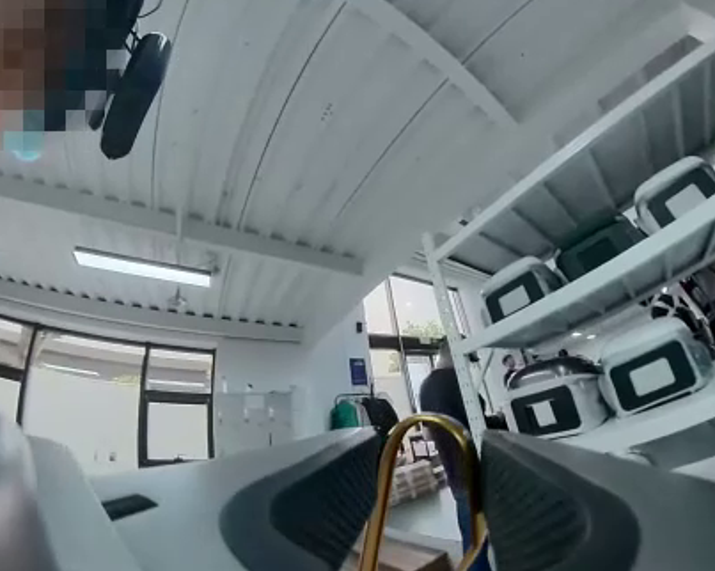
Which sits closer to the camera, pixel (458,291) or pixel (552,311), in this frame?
pixel (552,311)

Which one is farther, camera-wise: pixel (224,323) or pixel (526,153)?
pixel (224,323)

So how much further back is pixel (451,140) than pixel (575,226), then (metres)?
roughly 0.68 meters

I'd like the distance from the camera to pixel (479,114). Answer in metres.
roughly 1.45 meters

